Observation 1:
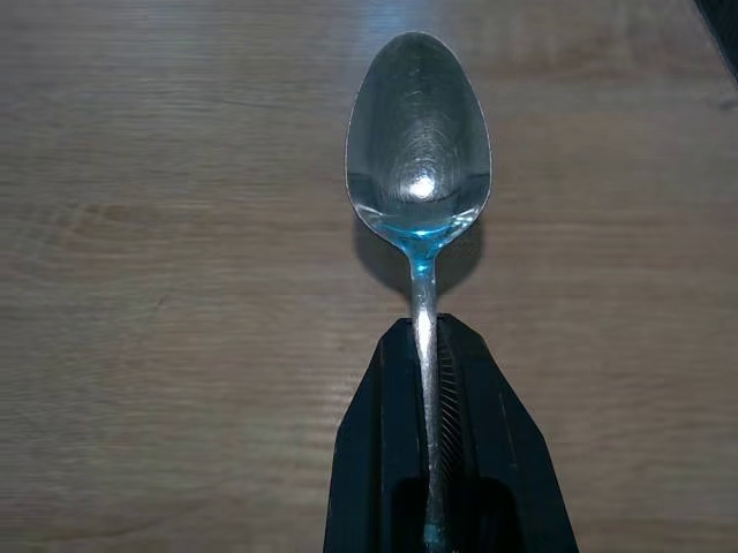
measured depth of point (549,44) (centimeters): 18
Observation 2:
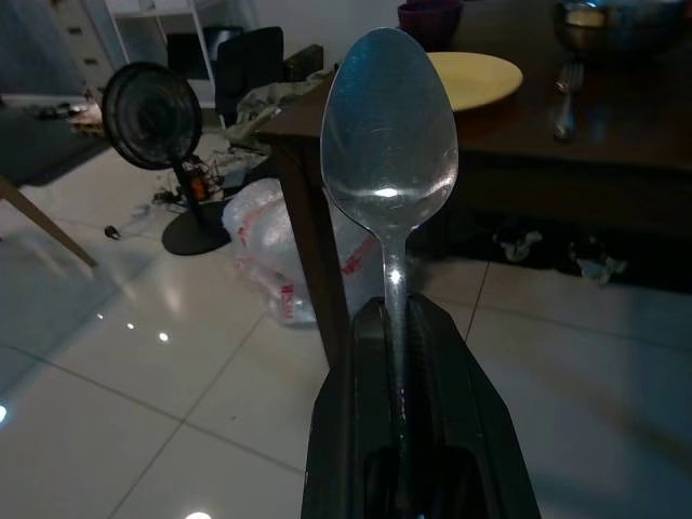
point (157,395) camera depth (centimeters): 108
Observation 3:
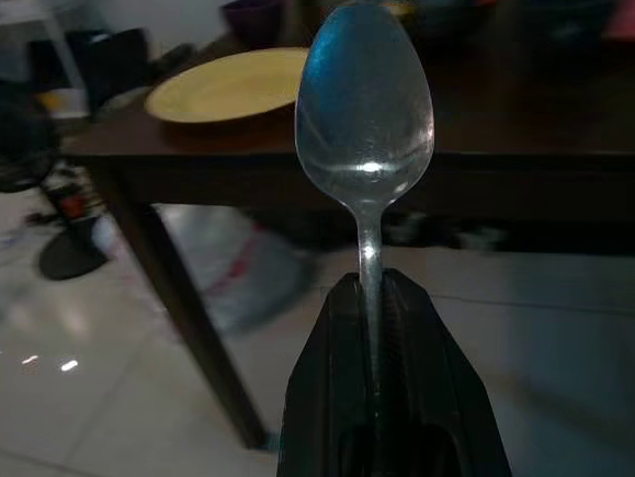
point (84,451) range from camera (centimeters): 95
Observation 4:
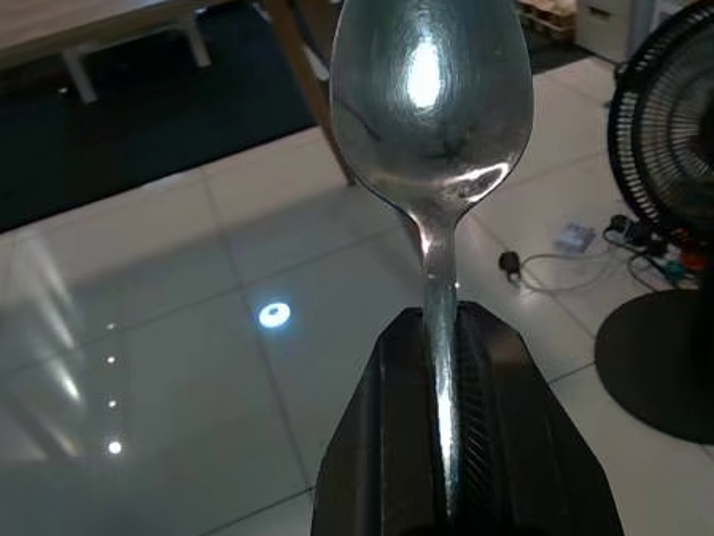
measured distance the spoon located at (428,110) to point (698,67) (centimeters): 75
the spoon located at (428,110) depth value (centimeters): 12
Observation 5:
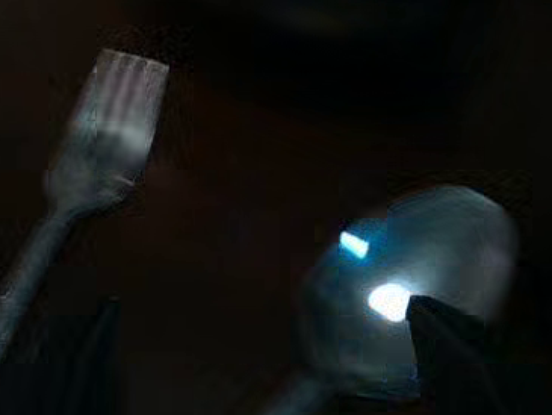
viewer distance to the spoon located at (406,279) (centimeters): 16
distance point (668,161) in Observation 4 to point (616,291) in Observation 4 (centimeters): 42
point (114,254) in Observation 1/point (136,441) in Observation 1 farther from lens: point (114,254) in Observation 1
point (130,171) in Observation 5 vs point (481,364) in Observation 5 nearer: point (481,364) in Observation 5
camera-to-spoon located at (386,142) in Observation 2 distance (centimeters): 13
